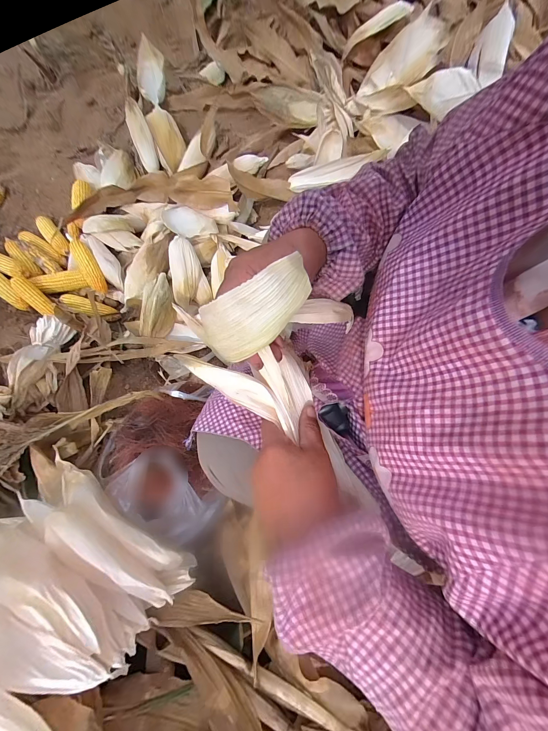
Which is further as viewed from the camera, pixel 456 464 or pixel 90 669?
pixel 90 669

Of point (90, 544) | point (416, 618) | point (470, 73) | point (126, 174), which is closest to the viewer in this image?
point (416, 618)

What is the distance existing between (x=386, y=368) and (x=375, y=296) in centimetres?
7.8

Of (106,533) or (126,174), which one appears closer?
(106,533)

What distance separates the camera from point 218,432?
329mm

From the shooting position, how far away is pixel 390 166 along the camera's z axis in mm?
284

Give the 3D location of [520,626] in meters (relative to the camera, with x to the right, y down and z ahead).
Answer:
(0.131, 0.139, 0.149)

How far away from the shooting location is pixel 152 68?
3.093 ft

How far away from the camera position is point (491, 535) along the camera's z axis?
0.482ft

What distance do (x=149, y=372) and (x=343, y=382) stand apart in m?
0.664

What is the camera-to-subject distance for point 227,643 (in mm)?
478

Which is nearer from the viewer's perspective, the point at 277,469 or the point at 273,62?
the point at 277,469

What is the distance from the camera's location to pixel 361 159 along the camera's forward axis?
2.252ft

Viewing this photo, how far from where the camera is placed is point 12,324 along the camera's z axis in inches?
32.21

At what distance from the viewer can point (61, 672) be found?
1.045 feet

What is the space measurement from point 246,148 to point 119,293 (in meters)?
0.641

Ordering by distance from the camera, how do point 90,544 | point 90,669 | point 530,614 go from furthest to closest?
point 90,544
point 90,669
point 530,614

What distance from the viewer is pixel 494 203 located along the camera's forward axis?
187 mm

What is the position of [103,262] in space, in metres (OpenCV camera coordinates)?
(-0.525, -0.316, 0.860)

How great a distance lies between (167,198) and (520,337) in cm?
102.7

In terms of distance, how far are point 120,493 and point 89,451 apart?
0.666 ft

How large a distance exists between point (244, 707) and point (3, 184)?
1619 millimetres

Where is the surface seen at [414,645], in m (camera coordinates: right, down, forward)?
(0.089, 0.178, 0.178)
